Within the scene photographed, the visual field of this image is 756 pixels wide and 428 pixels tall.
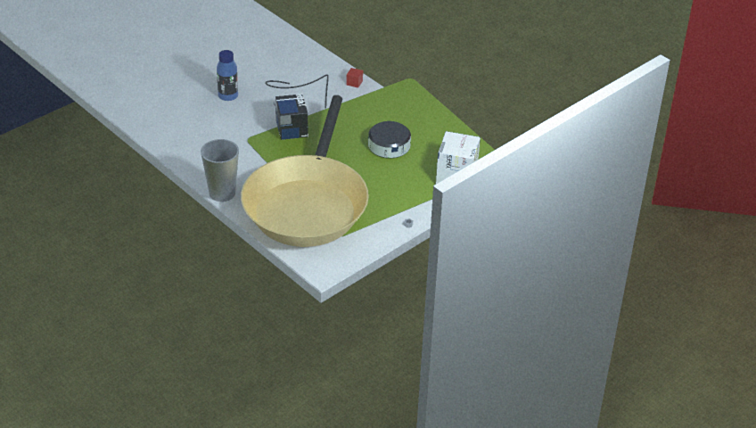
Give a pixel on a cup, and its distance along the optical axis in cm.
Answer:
(220,168), 262.4 cm

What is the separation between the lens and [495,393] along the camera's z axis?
8.327ft

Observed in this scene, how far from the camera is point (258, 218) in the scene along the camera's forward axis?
2.648 meters

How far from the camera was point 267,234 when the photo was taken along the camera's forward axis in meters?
2.607

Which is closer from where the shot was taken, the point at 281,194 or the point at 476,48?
the point at 281,194

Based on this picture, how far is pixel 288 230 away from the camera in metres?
2.624

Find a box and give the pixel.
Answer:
[291,117]

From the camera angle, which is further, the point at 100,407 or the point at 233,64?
the point at 100,407

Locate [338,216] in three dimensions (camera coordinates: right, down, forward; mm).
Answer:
(-75, 4, 2658)

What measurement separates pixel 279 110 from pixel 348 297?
914 millimetres

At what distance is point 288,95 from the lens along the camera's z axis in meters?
2.848

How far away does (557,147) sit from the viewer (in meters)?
2.236

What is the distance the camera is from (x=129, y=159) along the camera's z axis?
13.165 feet

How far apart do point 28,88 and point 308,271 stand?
71.41 inches

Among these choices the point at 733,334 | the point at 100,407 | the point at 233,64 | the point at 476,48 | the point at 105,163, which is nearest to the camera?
the point at 233,64

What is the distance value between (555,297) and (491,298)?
209 mm

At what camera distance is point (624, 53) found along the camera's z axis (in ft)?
14.721

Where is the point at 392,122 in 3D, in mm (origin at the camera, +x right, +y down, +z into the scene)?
(30, -184, 2833)

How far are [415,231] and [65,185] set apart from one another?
1.589m
